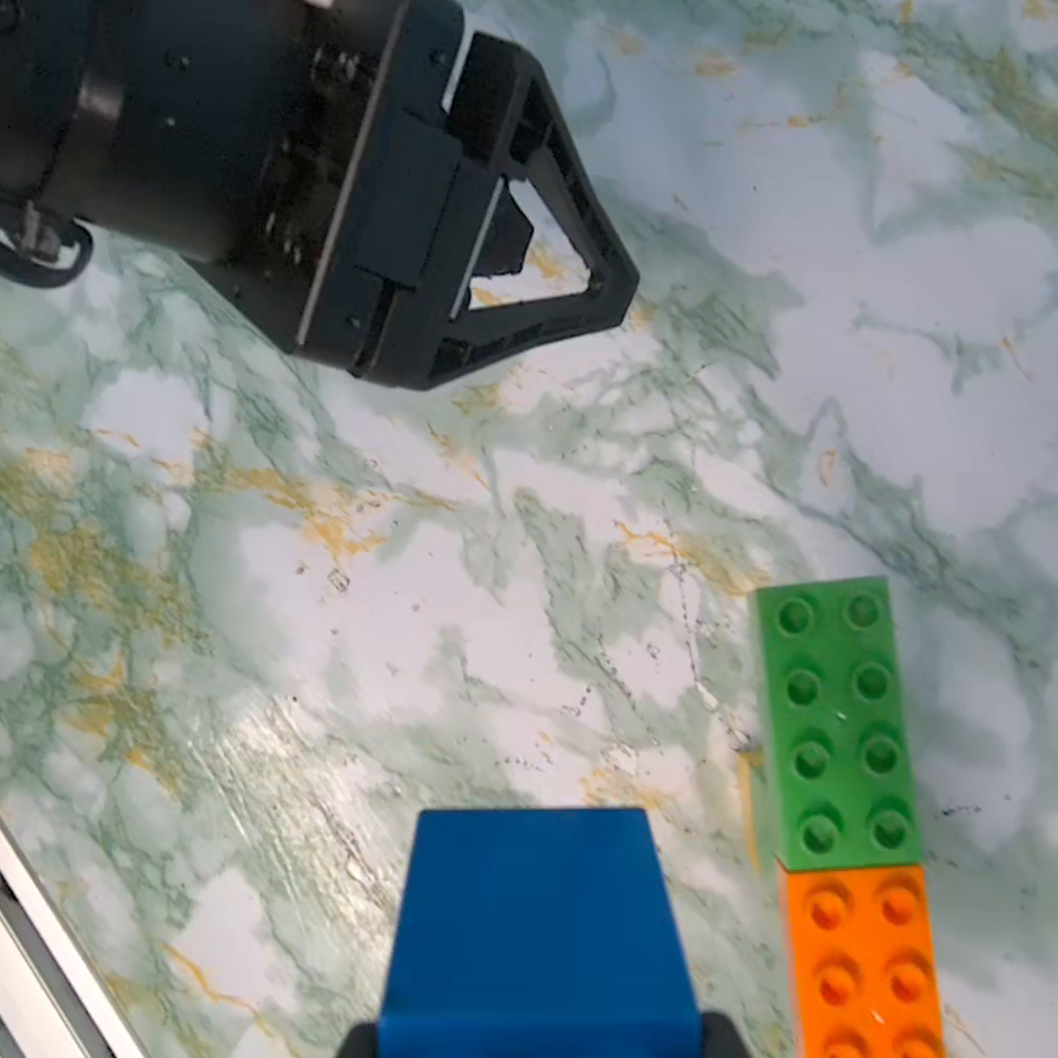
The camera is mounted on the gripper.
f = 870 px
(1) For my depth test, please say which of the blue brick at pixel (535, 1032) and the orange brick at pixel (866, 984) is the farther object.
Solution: the orange brick
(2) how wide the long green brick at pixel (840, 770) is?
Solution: about 3.2 centimeters
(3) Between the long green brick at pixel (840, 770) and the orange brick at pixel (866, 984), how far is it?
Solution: about 4.5 centimeters
